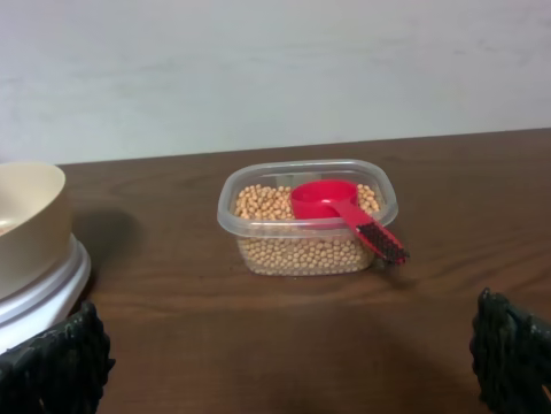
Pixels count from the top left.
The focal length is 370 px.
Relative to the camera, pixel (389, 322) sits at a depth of 29.8 centimetres.
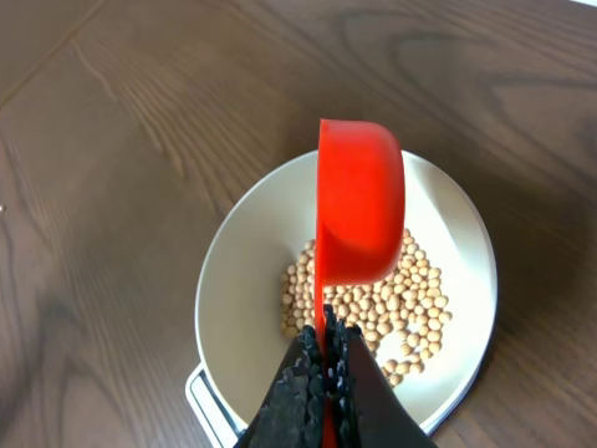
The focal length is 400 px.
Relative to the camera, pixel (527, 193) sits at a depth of 28.4 centimetres.
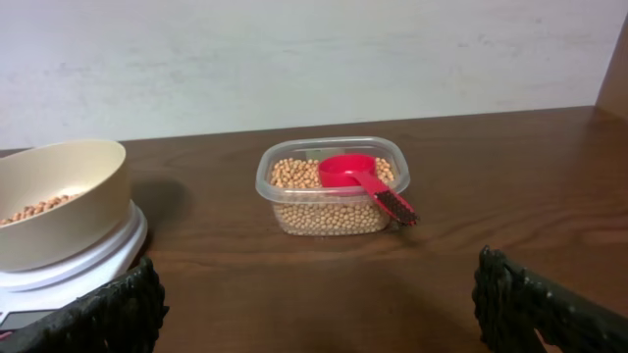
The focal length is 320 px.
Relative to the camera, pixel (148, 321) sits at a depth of 9.0 centimetres.
